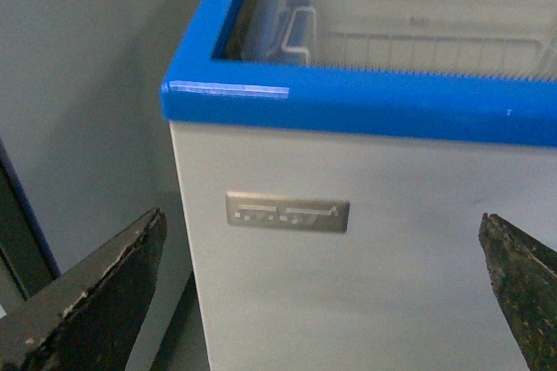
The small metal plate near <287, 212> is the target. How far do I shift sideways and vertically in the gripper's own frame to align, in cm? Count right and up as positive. -0.8, -8.4
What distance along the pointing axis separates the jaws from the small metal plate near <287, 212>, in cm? 10.6
